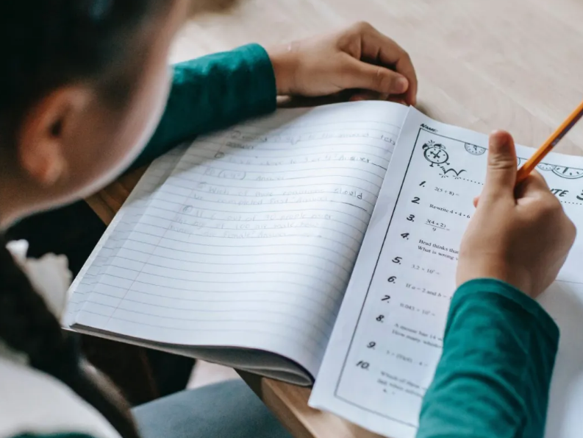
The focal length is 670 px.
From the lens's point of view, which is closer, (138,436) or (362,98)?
(138,436)

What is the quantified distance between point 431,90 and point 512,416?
13.6 inches

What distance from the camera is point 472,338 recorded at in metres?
0.40

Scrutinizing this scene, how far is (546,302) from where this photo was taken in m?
0.45

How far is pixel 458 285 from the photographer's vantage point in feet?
1.46

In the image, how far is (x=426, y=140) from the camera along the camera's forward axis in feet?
1.83

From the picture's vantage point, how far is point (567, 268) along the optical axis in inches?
18.4

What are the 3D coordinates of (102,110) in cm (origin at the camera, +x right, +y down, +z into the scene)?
(-10, -6, 34)

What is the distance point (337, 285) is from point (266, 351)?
2.8 inches

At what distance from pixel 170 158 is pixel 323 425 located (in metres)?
0.29

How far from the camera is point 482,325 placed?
407 millimetres

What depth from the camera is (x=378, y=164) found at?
538 mm

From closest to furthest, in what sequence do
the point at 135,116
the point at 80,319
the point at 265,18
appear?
1. the point at 135,116
2. the point at 80,319
3. the point at 265,18

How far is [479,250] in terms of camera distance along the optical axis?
0.45 m

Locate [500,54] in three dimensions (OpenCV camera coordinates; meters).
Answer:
(0.21, -0.16, 0.67)

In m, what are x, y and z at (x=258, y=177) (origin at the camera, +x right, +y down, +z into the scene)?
(-0.03, -0.03, 0.56)

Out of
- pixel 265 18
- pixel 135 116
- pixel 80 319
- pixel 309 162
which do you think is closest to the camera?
pixel 135 116

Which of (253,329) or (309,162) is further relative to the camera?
(309,162)

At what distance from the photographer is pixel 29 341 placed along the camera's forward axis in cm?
36

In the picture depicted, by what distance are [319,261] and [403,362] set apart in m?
0.09

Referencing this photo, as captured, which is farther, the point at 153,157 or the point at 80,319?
the point at 153,157

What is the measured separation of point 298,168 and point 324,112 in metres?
0.08

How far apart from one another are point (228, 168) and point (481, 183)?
8.4 inches
